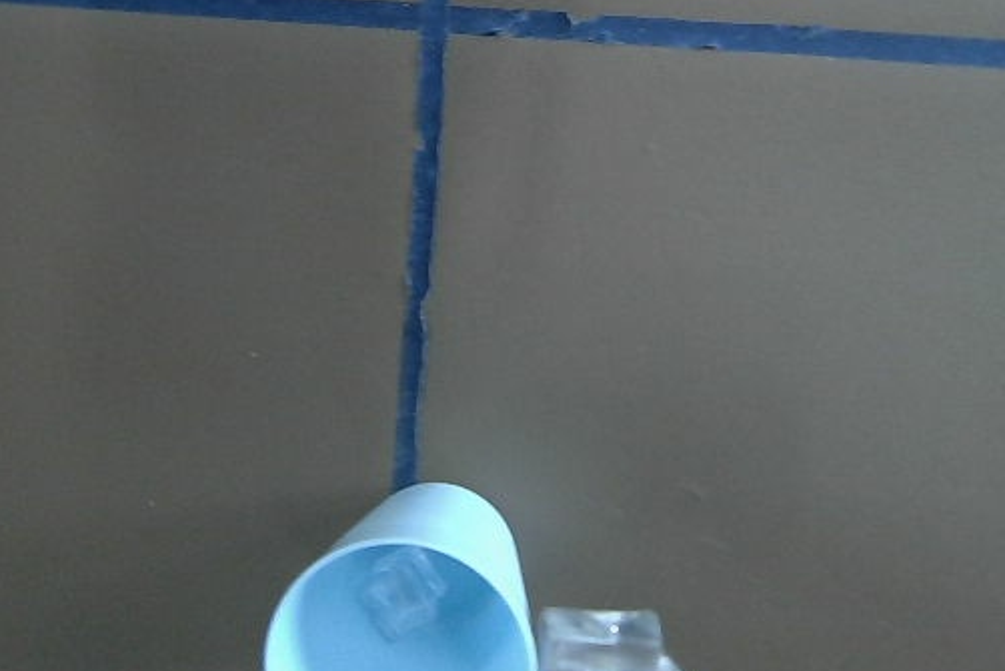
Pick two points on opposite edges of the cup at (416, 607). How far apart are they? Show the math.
True span ≈ 7.2 cm
Edge pixels: (277, 607), (527, 607)
Apparent span = 527 − 277 = 250 px
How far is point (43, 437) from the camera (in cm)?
34.8
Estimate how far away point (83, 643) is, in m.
0.352
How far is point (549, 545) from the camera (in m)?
0.341
